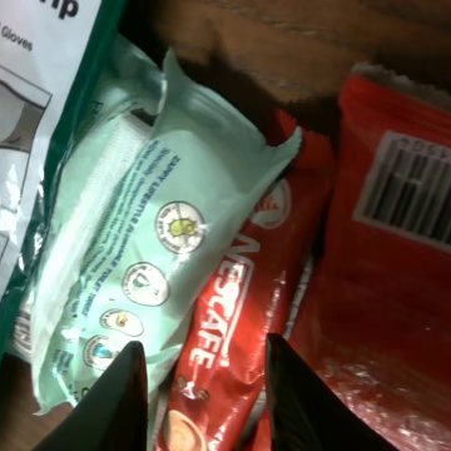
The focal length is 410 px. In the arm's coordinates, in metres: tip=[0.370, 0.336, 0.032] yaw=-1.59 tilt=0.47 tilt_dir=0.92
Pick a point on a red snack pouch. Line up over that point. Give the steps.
Red snack pouch: at (244, 298)
Where the gripper would land: (225, 335)
Gap right in the image ≈ 0.006 m
Gap up in the image ≈ 0.012 m
Image right, in the arm's axes = (cos(yaw), sin(yaw)) = (cos(-1.59), sin(-1.59)) = (-0.019, -1.000)
Image up, in the arm's axes = (-sin(yaw), cos(yaw)) = (1.000, -0.019)
Move = gap right × image right + gap up × image up = 0.006 × (-0.019, -1.000) + 0.012 × (1.000, -0.019) = (0.012, -0.006) m
New position = tip + move = (0.370, 0.336) + (0.012, -0.006) = (0.382, 0.330) m
Distance to move = √(0.012² + (-0.006)²) = 0.013 m
Lined up to begin with (within 0.02 m)? 0.013 < 0.02, so yes
